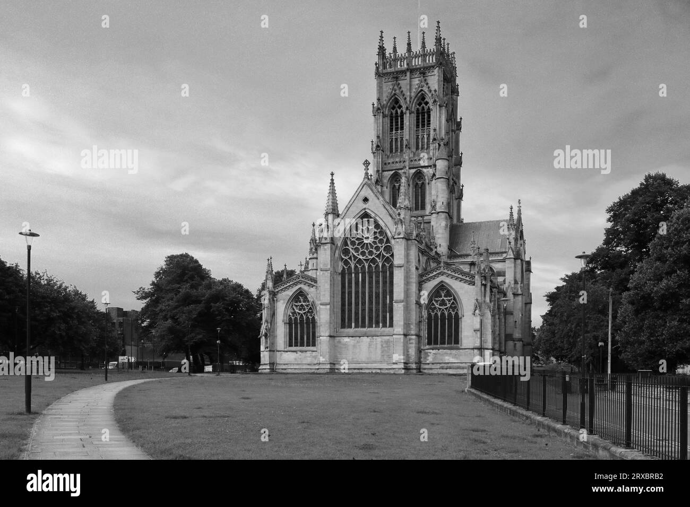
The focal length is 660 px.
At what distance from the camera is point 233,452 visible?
12.9 meters

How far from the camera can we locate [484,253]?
65.6m

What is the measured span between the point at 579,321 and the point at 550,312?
60.7 ft

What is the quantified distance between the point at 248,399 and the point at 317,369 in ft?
114

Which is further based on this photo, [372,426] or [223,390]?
[223,390]

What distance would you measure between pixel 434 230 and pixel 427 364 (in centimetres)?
2025

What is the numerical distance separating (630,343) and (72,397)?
32.8 meters

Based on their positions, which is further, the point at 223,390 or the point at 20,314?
the point at 20,314

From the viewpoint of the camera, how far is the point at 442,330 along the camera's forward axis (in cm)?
6112

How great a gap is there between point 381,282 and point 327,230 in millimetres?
7273

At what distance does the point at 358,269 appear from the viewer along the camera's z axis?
6391 centimetres

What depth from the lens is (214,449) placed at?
514 inches

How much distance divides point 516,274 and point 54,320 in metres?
46.4

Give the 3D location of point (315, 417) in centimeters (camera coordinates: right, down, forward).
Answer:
(-89, 497, 2005)

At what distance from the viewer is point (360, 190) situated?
65.2 metres

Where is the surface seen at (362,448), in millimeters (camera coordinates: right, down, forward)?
(374, 4101, 13898)

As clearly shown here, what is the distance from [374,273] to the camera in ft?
209

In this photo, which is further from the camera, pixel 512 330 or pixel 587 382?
pixel 512 330

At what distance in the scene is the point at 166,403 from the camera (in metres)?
24.6

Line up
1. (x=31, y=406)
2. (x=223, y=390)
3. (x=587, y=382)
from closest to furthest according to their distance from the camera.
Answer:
1. (x=587, y=382)
2. (x=31, y=406)
3. (x=223, y=390)

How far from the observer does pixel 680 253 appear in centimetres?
3834
